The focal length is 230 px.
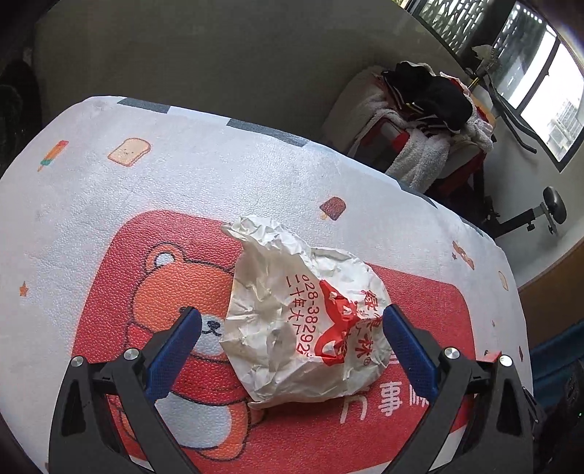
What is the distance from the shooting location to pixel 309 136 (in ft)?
3.451

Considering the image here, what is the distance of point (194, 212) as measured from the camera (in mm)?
164

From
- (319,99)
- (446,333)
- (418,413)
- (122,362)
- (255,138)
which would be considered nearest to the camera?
(122,362)

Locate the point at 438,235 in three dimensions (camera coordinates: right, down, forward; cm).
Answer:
(21.2, -1.0, 27.2)

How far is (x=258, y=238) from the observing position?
127 millimetres

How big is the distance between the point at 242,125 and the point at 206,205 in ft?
0.486

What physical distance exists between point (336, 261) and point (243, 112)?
945 millimetres

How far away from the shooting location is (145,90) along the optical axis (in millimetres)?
568

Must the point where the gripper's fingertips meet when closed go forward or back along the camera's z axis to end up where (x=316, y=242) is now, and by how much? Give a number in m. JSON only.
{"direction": "forward", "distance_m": 0.058}

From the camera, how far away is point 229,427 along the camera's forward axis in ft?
0.303

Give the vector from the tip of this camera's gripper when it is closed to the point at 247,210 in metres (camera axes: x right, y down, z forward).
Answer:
(-0.035, -0.061, 0.052)

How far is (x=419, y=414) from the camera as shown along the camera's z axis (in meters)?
0.125

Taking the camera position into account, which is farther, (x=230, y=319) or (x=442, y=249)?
(x=442, y=249)

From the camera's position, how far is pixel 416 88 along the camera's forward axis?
2.097 feet

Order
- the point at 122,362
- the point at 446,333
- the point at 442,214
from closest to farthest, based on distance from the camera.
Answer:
the point at 122,362 < the point at 446,333 < the point at 442,214

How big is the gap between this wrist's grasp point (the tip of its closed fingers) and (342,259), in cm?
4.7

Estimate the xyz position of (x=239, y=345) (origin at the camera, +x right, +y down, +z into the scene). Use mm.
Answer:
(-26, 52, 104)

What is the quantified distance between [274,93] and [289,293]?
0.963m

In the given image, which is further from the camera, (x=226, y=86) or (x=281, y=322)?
(x=226, y=86)

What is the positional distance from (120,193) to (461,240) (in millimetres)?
462

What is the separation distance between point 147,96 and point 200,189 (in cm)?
81.9

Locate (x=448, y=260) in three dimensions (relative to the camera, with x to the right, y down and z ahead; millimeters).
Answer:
(213, 24, 249)

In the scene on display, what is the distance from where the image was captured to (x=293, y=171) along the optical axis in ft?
0.764

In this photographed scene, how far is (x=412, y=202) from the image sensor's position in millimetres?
293

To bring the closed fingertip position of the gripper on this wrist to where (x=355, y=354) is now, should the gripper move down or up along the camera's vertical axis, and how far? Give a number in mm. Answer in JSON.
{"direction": "down", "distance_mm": 32}

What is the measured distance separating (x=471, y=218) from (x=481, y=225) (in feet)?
0.252
